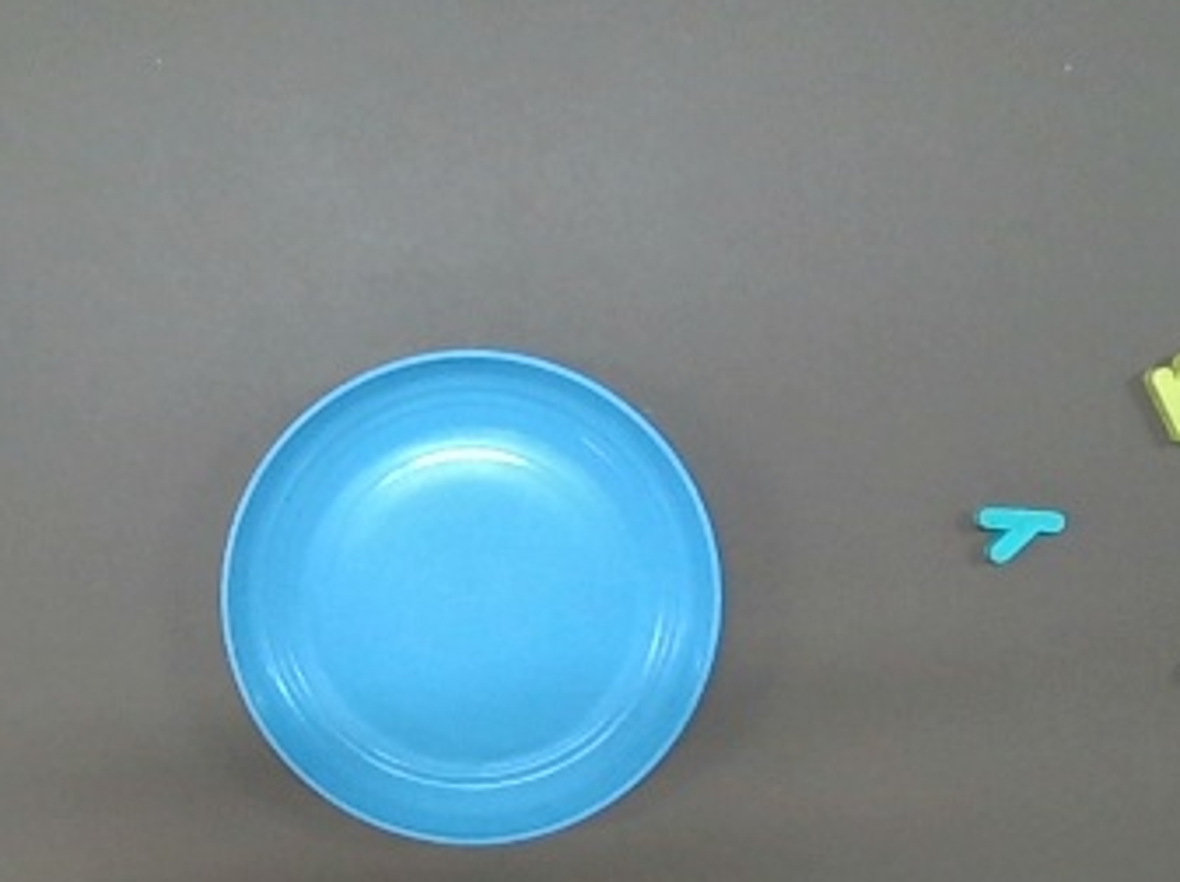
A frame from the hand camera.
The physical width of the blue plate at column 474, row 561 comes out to 19.7 centimetres.
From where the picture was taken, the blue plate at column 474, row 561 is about 55.3 centimetres away.
